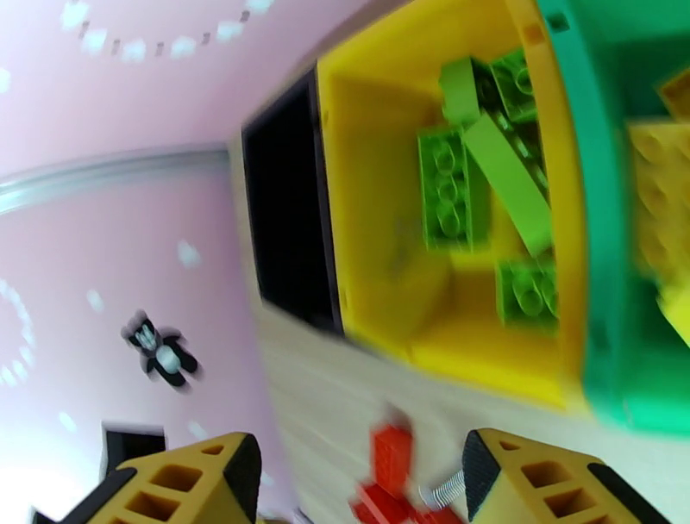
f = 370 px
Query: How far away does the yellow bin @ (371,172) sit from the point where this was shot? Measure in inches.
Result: The camera sees the yellow bin @ (371,172) at a depth of 7.1 inches.
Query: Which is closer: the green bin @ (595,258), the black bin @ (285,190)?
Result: Of the two, the green bin @ (595,258) and the black bin @ (285,190), the one nearest the camera is the green bin.
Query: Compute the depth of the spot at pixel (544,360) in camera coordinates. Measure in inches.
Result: The spot at pixel (544,360) is at a depth of 5.6 inches.
